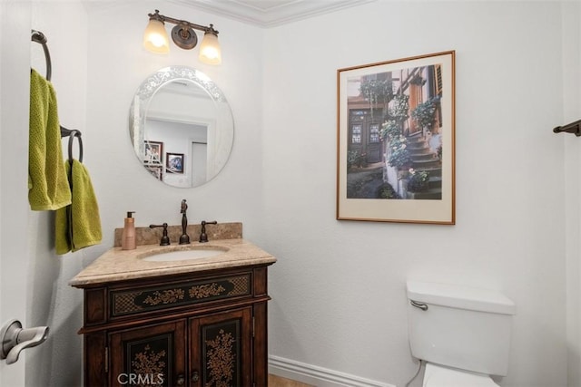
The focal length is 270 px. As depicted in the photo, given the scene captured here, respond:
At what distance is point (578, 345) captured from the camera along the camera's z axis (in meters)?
1.26

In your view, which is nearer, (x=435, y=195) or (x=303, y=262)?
(x=435, y=195)

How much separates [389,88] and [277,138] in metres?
0.78

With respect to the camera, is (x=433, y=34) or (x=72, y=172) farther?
(x=433, y=34)

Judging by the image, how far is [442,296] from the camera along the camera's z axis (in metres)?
1.33

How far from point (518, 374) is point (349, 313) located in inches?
33.8

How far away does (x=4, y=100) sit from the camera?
0.50 meters

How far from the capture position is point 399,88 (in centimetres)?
158

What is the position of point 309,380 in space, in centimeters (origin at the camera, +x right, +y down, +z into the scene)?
(12, 122, 179)

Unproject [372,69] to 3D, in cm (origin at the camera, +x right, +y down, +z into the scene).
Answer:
(49, -75, 164)

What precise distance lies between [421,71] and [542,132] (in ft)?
2.18

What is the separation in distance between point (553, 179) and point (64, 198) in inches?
83.2

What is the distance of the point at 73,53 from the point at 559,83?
94.9 inches

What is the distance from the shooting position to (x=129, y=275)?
3.56ft

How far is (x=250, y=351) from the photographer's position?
4.46ft

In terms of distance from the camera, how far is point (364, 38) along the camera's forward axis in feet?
5.51

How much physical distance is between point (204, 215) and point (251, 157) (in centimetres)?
51

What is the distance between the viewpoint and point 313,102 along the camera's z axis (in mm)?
1808

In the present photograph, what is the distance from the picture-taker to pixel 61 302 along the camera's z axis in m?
1.31

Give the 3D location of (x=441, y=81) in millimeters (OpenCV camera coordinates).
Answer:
(822, -612, 1486)
